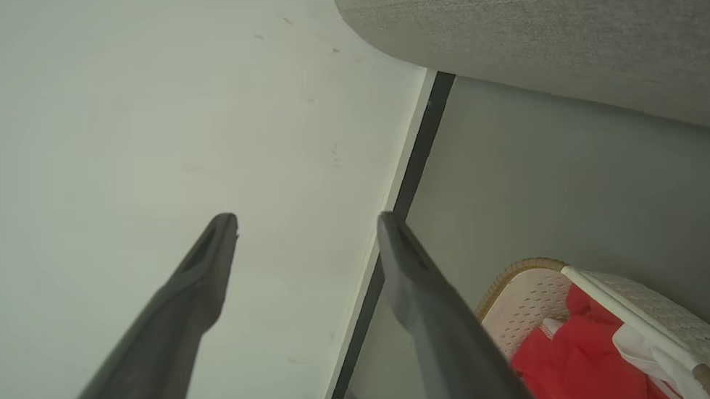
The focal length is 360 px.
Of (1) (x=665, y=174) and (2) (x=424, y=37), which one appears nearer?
(2) (x=424, y=37)

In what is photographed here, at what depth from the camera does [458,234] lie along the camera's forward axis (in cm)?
66.4

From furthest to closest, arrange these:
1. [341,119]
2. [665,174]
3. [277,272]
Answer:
[277,272]
[341,119]
[665,174]

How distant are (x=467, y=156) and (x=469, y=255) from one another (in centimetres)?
17.7

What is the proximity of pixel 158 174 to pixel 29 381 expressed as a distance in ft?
2.021

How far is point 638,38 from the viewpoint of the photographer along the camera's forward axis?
153mm

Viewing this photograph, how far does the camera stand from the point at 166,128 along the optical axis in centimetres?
56.0

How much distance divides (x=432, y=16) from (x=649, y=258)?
353 mm

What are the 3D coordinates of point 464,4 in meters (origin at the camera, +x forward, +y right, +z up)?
(0.229, 0.068, 0.123)

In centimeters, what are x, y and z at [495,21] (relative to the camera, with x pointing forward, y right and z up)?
(21.7, 8.3, 10.6)

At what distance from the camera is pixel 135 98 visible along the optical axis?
1.722 ft

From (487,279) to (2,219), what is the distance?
833mm

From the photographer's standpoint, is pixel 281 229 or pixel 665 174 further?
pixel 281 229

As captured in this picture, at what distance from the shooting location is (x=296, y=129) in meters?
0.628

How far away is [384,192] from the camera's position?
747mm

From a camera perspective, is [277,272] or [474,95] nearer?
[474,95]

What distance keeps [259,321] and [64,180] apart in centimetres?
49.5

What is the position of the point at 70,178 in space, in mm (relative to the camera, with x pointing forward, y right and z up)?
(543, -480, 37)

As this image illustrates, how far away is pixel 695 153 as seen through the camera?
1.189 feet

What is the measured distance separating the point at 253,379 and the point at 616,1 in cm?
100.2

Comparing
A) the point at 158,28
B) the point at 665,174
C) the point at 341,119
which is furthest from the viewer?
the point at 341,119

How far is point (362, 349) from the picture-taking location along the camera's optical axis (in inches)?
36.41

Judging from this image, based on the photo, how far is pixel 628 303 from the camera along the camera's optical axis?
0.960 feet
